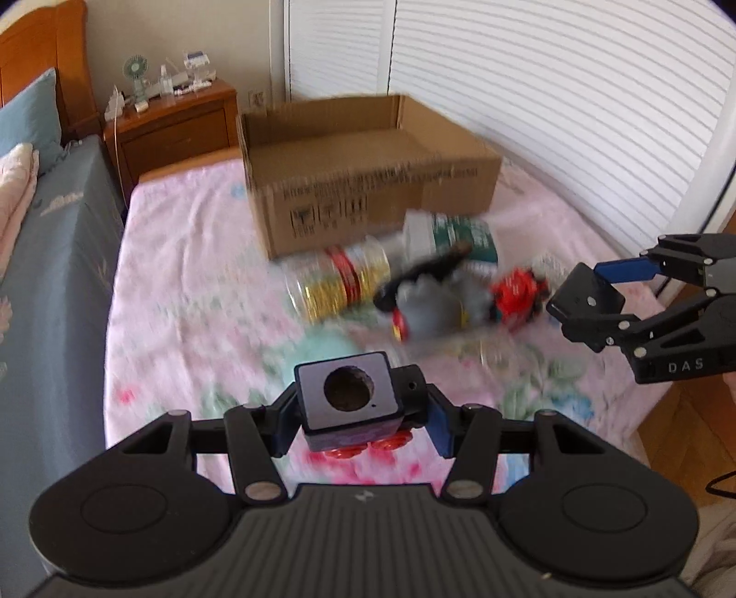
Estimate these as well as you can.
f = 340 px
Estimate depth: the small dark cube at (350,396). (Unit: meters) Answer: 0.121 m.
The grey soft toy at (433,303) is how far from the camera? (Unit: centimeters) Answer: 22.2 cm from the camera.
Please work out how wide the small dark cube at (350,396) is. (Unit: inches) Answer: 1.3 in or so.
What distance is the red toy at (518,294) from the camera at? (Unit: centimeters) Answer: Around 23.1 cm.
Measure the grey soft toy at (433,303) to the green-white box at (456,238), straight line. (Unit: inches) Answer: Estimated: 3.1 in.
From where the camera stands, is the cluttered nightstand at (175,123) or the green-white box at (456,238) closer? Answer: Going with the green-white box.
